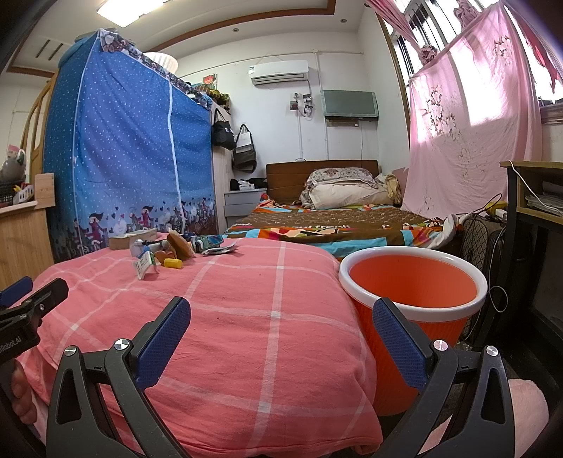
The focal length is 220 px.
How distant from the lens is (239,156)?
2.659 meters

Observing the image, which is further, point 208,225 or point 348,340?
point 208,225

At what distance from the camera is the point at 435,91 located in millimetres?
1016

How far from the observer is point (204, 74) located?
2.544 m

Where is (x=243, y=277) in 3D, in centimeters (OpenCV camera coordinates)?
(-4.8, 5.7, 28.8)

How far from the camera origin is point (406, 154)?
5.763 feet

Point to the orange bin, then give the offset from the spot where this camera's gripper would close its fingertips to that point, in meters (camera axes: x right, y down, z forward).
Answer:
(412,292), offset (0.296, 0.092, 0.276)

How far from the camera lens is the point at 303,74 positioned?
2.303 m

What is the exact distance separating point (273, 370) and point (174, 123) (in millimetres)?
1650

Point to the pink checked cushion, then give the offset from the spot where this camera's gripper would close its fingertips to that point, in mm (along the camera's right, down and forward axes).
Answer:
(246,317), offset (-35, 50, 87)

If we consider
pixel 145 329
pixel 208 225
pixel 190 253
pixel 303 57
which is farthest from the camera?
pixel 303 57

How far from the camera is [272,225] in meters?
1.376

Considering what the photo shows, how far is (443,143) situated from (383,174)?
3.882 ft

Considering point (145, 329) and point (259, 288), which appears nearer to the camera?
point (145, 329)

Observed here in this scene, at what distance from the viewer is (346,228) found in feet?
3.819

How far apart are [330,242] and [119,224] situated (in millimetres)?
980

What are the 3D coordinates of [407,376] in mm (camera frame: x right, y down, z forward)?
(53, 58, 63)

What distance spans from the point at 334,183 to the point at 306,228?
1189 millimetres

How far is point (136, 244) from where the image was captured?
379 millimetres
